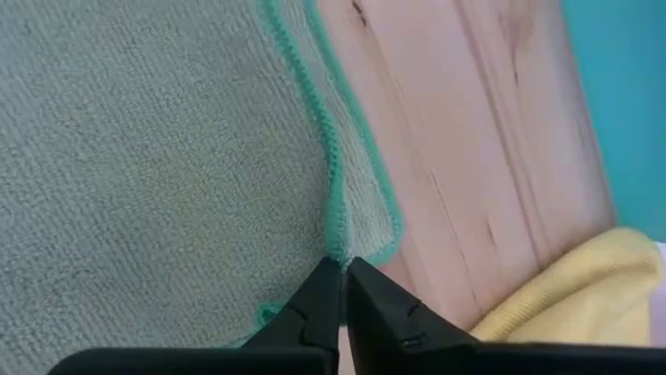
the sage green towel located at (159, 175) approach depth from fingertips: 1.9 cm.
the yellow towel located at (580, 304) distance from fingertips: 13.7 cm.
the sage green towel located at (159, 175) lateral displacement from the fingertips: 5.6 cm left.
